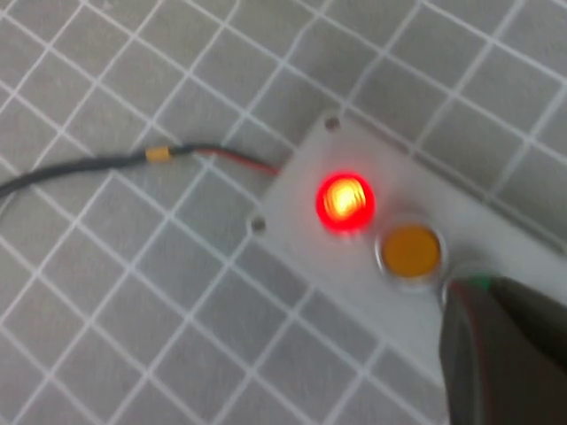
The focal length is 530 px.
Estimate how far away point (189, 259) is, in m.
0.33
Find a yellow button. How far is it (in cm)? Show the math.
Location: (410, 250)
Endpoints: (381, 252), (440, 252)
Span in the image = 440 − 381 = 59 px
Physical span ≈ 2.4 cm
Distance from the camera = focal length × physical span / span in the image = 530 × 2.4 / 59 = 21.6 cm
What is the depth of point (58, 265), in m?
0.34
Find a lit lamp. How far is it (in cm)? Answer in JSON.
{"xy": [345, 201], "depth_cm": 23.3}
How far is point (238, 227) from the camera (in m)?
0.32
